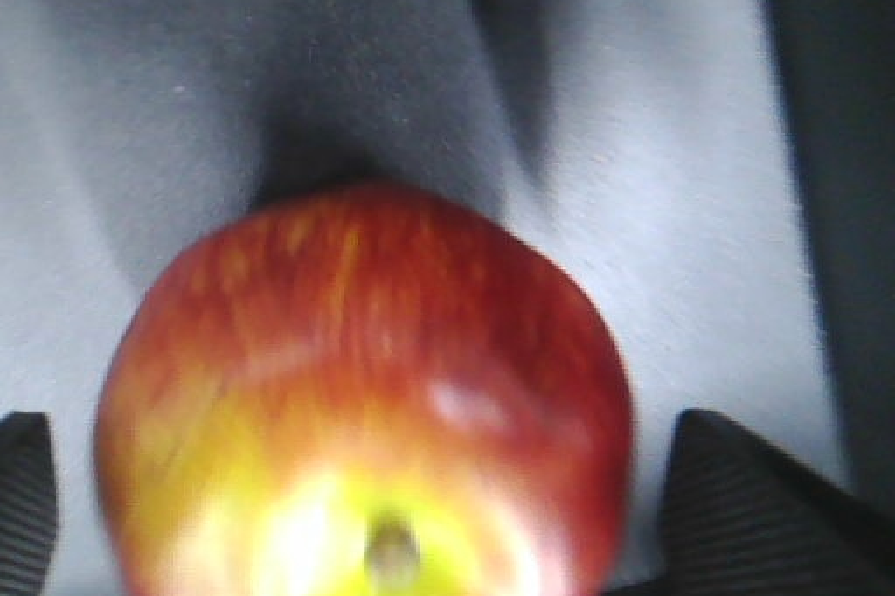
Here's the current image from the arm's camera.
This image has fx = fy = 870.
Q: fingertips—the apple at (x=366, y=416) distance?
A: The gap is 0.034 m.
